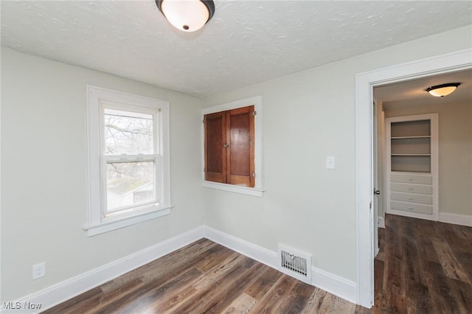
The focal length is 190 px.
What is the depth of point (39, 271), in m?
1.71
